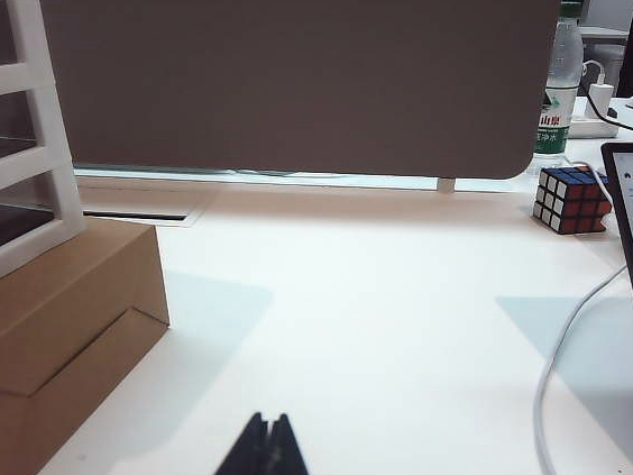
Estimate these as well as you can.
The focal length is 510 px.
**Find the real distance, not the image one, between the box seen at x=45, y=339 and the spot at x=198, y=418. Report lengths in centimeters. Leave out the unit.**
10.3

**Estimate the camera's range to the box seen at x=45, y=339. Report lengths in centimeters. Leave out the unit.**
28.1

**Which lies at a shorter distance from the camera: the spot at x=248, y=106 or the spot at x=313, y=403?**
spot at x=313, y=403

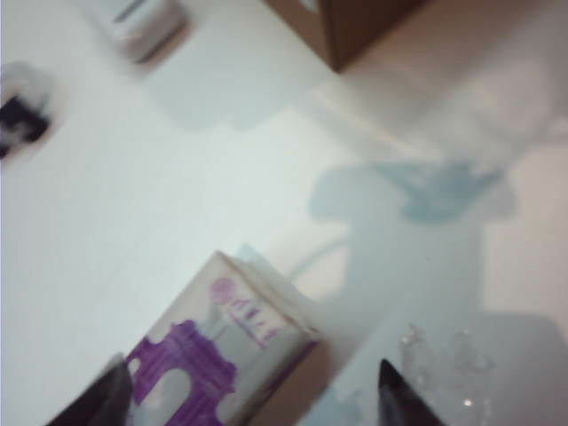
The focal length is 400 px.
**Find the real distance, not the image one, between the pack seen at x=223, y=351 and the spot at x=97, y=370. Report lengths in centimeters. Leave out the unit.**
8.5

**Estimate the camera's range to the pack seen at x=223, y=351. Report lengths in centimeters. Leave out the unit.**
14.4

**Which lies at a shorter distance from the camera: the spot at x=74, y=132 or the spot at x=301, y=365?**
spot at x=301, y=365

